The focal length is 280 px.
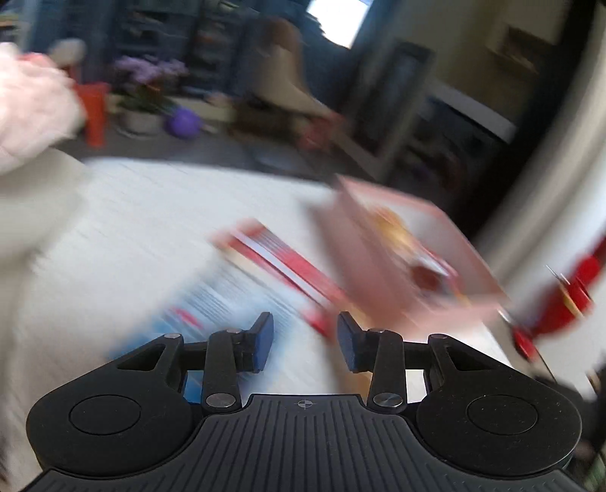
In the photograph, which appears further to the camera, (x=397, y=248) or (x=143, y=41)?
(x=143, y=41)

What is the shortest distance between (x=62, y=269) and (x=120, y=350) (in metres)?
0.092

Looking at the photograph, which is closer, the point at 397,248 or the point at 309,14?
the point at 397,248

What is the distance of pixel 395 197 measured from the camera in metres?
0.389

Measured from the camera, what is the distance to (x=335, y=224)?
1.147 ft

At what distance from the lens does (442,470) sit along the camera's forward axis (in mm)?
36

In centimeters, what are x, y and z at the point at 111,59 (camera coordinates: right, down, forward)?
(-143.9, -142.2, 136.1)

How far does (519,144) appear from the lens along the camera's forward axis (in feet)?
3.656

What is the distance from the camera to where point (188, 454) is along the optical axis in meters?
0.041

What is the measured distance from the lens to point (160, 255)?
227 mm

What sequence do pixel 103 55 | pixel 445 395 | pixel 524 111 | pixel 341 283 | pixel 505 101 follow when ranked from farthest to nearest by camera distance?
1. pixel 505 101
2. pixel 103 55
3. pixel 524 111
4. pixel 341 283
5. pixel 445 395

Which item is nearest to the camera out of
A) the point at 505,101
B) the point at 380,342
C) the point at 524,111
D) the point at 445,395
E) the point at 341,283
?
the point at 445,395

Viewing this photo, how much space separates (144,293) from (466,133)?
1777mm

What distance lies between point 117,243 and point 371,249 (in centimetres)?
24.5

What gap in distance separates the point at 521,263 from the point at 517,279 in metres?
0.109

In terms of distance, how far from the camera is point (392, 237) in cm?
31.5

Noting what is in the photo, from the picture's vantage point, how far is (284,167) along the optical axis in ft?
5.738

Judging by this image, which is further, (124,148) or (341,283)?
(124,148)

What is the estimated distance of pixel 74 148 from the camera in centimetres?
109.9

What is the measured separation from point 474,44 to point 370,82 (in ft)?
3.152

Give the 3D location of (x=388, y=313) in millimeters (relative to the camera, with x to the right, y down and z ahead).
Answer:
(77, 58, 250)

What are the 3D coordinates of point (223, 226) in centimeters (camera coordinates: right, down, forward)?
(-8.6, -2.5, 29.0)

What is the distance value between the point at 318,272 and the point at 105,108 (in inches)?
64.29
